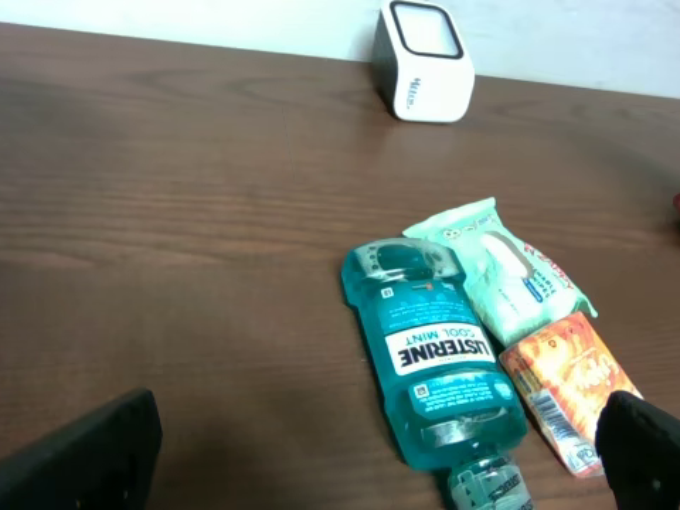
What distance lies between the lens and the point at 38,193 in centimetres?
32.0

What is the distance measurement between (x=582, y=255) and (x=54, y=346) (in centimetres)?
37.2

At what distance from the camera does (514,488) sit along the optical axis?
0.652 ft

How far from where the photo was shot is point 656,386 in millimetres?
282

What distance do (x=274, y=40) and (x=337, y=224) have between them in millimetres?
317

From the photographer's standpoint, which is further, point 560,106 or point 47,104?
point 560,106

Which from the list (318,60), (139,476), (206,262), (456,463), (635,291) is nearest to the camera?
(139,476)

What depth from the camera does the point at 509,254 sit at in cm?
29.7

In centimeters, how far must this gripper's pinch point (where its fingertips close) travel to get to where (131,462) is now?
4.9

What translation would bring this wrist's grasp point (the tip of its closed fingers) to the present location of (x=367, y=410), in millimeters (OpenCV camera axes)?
(8, 48, 147)

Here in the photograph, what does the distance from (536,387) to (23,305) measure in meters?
0.275

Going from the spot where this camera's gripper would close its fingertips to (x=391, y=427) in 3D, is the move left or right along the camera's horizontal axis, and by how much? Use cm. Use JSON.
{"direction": "right", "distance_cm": 2.1}

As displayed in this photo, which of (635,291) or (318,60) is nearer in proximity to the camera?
(635,291)

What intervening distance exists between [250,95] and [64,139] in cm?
17.4

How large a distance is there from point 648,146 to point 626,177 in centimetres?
11.9

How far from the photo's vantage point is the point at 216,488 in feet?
0.673

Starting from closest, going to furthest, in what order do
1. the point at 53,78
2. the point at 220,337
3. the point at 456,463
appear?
the point at 456,463, the point at 220,337, the point at 53,78

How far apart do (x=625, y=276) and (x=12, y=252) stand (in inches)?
16.99

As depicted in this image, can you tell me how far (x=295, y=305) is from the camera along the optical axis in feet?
0.938

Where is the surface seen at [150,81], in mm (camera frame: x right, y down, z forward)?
(-180, -167, 454)

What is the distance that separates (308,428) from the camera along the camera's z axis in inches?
9.07

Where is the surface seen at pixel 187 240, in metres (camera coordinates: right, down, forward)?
(-0.099, -0.010, 0.311)

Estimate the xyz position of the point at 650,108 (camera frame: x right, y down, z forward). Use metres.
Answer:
(0.474, -0.224, 0.661)

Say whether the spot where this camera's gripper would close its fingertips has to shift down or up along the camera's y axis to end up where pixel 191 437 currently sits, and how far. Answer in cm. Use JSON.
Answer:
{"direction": "down", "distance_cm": 5.1}

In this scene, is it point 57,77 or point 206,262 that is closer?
point 206,262

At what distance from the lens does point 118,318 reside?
0.261 m

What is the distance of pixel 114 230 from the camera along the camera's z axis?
0.306m
